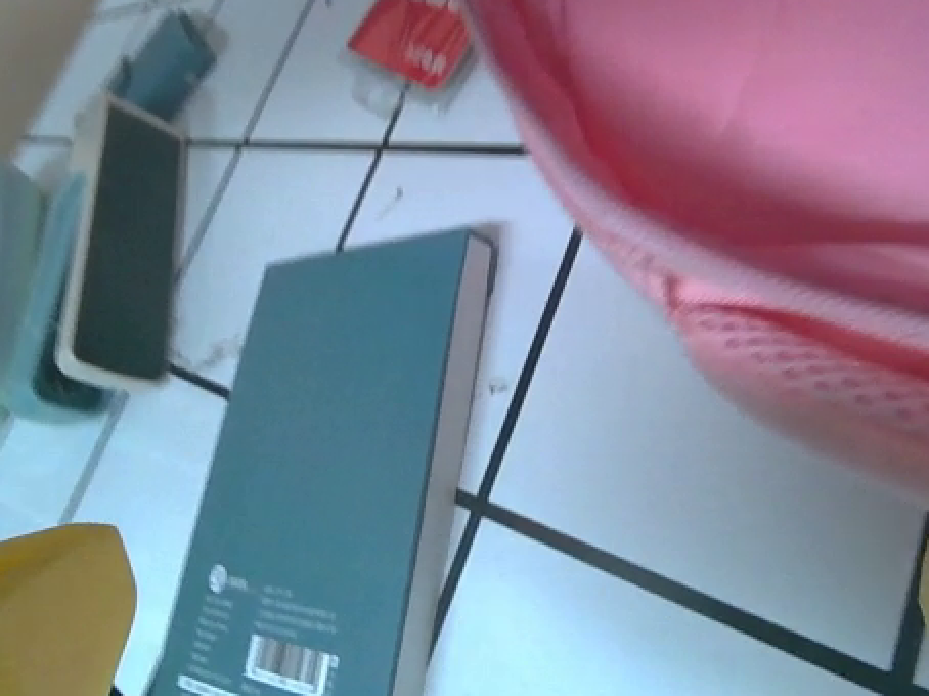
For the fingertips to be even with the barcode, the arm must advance 2.7 inches.
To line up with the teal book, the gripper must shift left.
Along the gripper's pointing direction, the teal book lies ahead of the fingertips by 3.5 inches.
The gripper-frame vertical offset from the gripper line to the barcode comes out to 4.3 inches down.
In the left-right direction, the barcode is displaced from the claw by 2.4 inches left.
